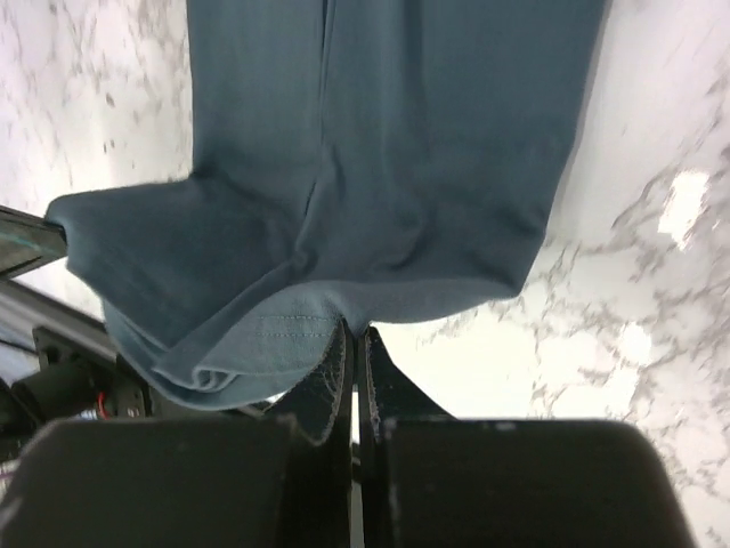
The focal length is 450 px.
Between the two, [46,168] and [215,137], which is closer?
[215,137]

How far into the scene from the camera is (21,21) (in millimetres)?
371

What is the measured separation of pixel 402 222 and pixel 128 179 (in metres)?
0.25

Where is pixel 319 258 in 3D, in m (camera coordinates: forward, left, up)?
(0.259, 0.025, 0.010)

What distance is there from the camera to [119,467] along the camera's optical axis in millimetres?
32

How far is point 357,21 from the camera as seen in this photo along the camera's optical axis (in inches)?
8.80

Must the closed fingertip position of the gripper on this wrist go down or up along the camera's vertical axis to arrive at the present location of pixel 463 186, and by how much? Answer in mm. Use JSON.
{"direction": "up", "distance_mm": 65}

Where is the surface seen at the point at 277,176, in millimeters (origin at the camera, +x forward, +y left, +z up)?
(276, 53, 61)

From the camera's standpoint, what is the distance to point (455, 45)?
205 millimetres

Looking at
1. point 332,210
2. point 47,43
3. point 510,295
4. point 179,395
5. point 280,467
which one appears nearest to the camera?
point 280,467

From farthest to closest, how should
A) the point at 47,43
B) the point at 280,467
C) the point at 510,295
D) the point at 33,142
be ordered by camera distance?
the point at 33,142 > the point at 47,43 > the point at 510,295 > the point at 280,467

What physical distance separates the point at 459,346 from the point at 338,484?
21.4 centimetres

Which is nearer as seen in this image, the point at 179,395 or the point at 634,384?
the point at 179,395

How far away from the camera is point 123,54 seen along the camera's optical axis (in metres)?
0.32

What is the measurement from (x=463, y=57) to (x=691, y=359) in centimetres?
17.4

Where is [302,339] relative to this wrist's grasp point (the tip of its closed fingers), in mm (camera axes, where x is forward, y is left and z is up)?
(5, 19, -1)

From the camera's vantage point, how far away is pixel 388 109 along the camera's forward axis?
22.4cm

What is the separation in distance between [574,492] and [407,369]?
25.6cm

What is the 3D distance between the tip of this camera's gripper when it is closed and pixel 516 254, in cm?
10.3

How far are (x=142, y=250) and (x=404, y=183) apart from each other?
13.6 cm

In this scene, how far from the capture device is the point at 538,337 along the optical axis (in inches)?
9.25

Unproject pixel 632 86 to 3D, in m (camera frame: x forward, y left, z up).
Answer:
(0.183, -0.112, 0.078)

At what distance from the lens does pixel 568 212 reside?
20.9cm

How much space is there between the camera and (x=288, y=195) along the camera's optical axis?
0.899ft

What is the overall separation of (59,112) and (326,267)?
307 mm

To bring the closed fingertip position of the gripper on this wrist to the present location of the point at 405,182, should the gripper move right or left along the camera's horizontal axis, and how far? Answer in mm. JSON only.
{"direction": "right", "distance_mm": 24}

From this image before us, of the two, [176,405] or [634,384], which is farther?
[176,405]
